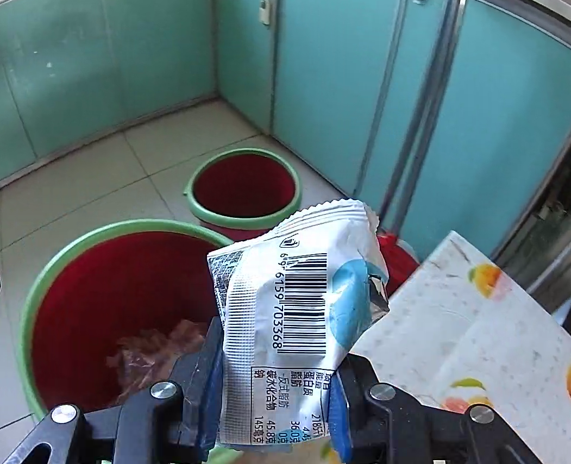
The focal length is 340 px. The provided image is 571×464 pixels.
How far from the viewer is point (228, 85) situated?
1303 mm

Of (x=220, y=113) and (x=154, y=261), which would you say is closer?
(x=154, y=261)

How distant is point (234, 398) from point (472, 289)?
32.5cm

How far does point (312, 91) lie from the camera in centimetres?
92.3

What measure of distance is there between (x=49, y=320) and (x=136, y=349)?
141 mm

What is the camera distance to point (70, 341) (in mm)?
288

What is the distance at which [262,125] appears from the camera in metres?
1.224

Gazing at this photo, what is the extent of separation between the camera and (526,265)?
0.633 m

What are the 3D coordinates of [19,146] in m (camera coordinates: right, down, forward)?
(-1.015, -0.338, 0.959)

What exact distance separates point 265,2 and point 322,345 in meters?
1.044

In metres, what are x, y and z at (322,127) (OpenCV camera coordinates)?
(0.112, -0.313, 0.967)

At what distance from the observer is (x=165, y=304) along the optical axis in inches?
15.51

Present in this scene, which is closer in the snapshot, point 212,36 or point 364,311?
point 364,311

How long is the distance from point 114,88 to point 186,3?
1.435 ft

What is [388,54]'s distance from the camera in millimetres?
658

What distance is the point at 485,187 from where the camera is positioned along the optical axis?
0.613 meters

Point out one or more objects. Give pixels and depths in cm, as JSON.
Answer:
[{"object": "fruit-print cloth", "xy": [485, 336], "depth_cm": 29.1}]

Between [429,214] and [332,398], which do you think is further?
[429,214]
